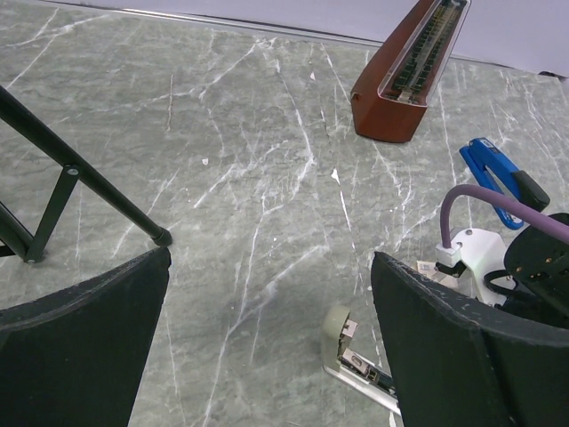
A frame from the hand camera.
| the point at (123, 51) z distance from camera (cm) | 50 |
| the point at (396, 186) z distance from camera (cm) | 50 |
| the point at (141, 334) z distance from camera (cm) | 12 |
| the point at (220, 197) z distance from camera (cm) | 43 |
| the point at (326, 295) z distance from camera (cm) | 40 |
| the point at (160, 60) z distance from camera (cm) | 51 |
